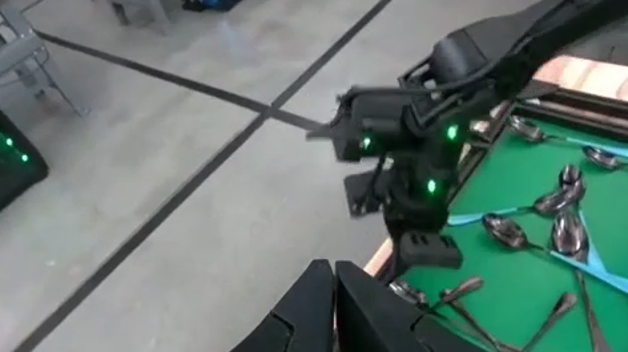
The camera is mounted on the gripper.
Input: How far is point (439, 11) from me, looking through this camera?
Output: Roughly 257.5 cm.
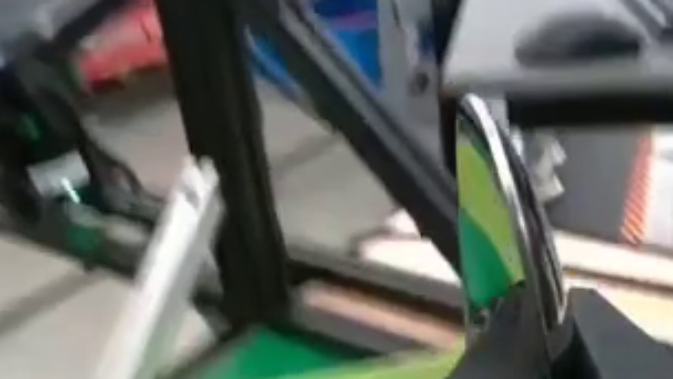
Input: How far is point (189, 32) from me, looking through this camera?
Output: Roughly 36.6 cm.
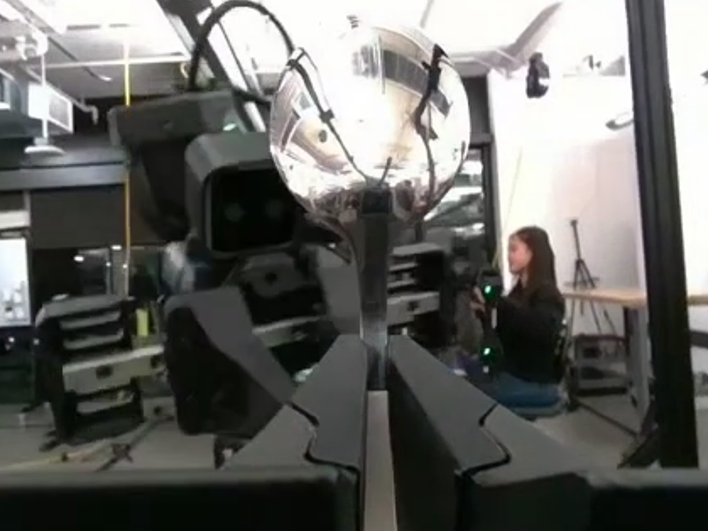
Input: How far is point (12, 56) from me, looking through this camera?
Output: Roughly 340.2 cm.
